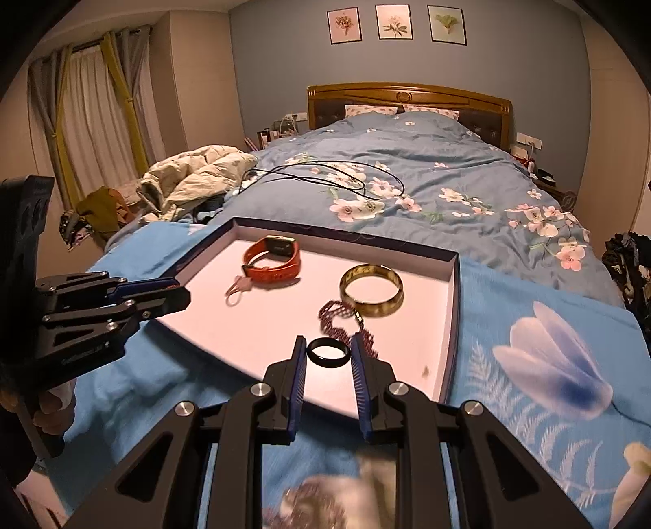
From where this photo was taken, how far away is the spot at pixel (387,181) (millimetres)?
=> 768
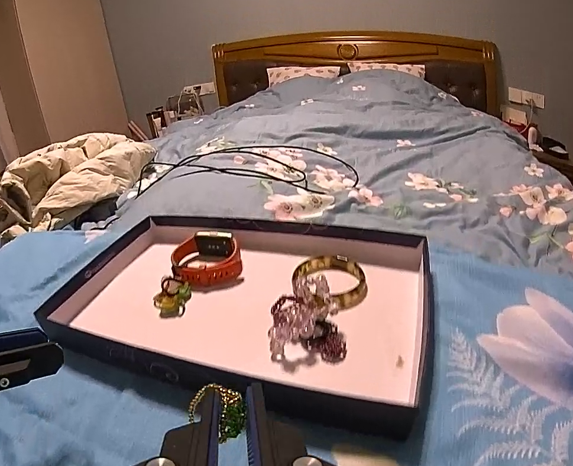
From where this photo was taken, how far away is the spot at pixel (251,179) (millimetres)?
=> 698
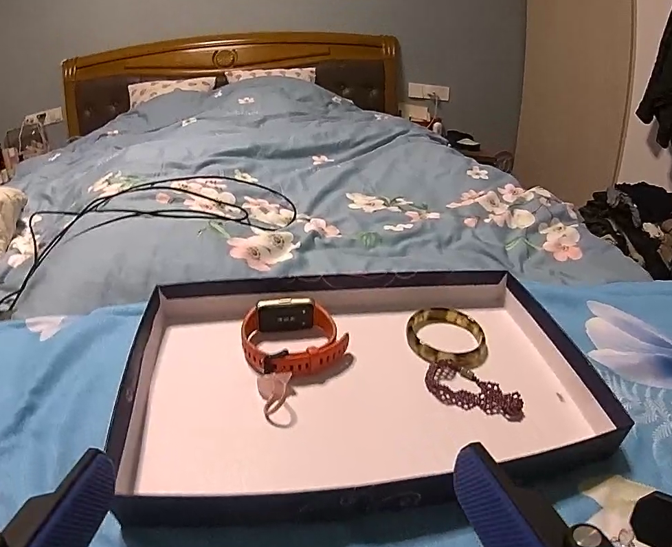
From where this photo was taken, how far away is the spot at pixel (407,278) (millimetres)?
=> 344
